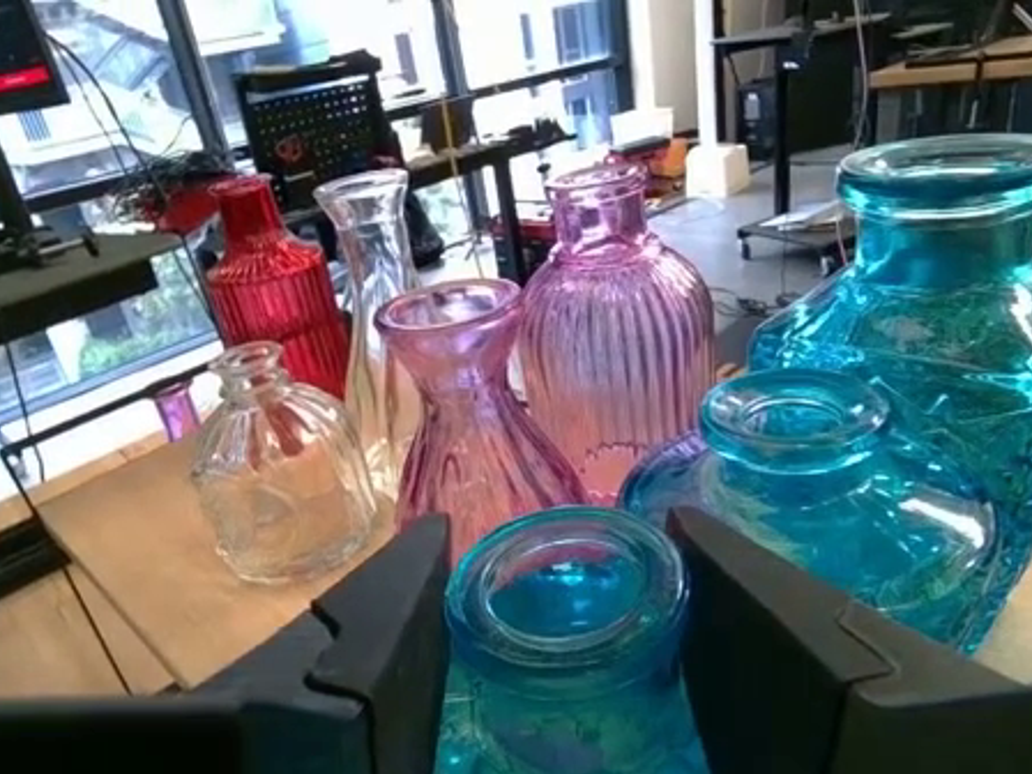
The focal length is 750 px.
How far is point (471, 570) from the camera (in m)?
0.10
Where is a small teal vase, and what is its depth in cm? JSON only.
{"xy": [802, 464], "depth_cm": 13.1}
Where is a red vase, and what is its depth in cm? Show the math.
Pixel: (270, 279)
Edge pixels: (215, 311), (327, 275)
Apparent size = sqrt((327 - 215)^2 + (311 - 275)^2) = 118 px
True size: about 5.7 cm
Depth = focal length * true size / apparent size = 750 * 5.7 / 118 = 36.2 cm
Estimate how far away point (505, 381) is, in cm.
19.2
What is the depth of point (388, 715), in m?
0.06
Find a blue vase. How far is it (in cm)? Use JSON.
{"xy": [980, 332], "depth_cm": 15.7}
